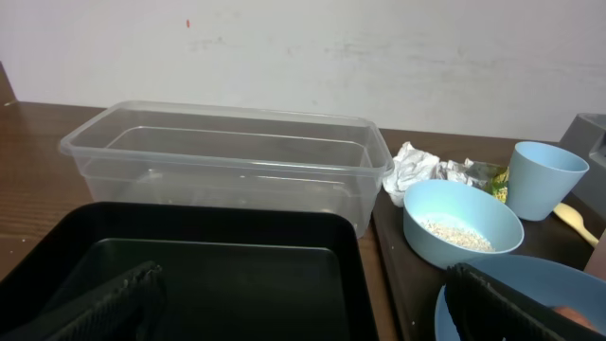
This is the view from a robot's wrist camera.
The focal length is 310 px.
Input: Is less or more of the bowl @ (x=442, y=202) found on the photo's right half than on its left half?
Output: more
Input: If this photo were turned upside down, which would then appear higher in it: the rice or the cup?
Output: the rice
